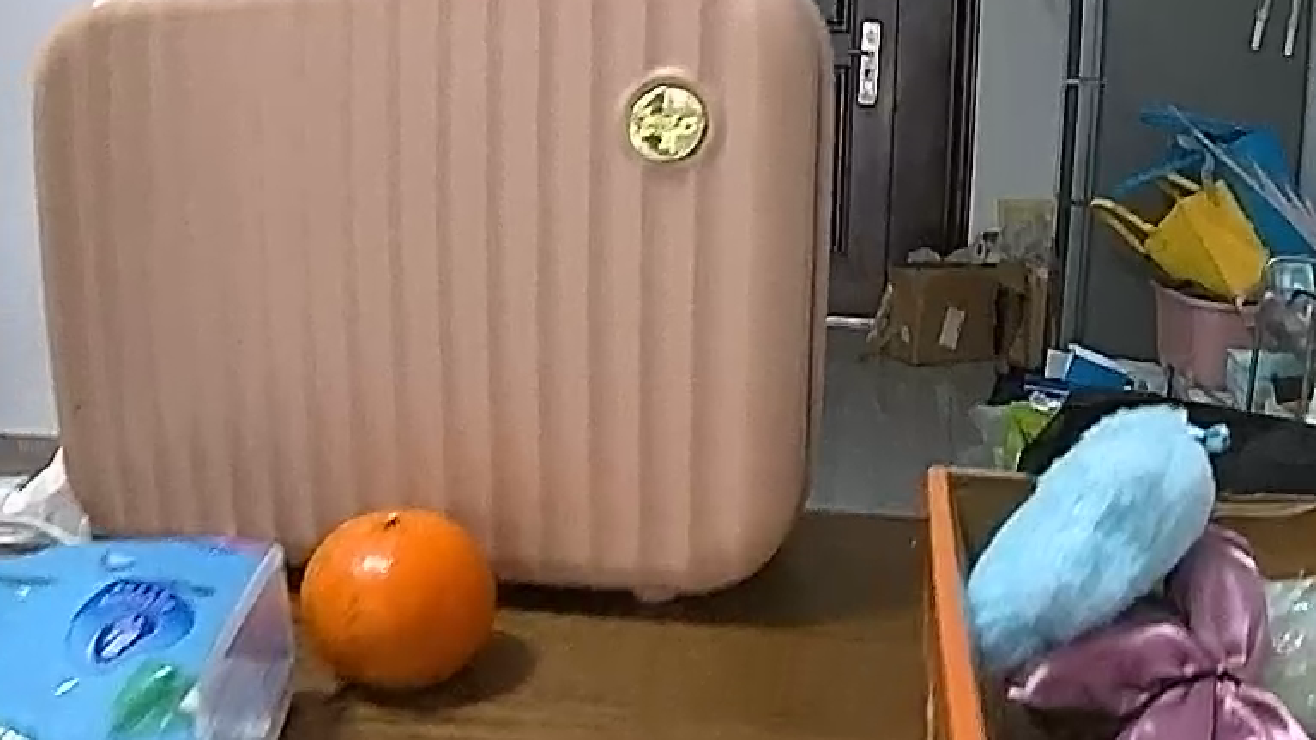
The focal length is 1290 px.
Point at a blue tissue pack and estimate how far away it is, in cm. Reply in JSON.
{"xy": [40, 691], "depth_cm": 29.1}
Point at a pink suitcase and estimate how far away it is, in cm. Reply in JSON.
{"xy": [434, 279], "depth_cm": 42.5}
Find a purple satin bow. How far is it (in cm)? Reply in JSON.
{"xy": [1207, 725], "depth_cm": 30.1}
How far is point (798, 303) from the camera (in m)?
0.434
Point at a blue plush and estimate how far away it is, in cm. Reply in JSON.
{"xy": [1086, 536], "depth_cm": 31.3}
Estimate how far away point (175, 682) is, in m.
0.295
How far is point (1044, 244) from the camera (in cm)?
418.6
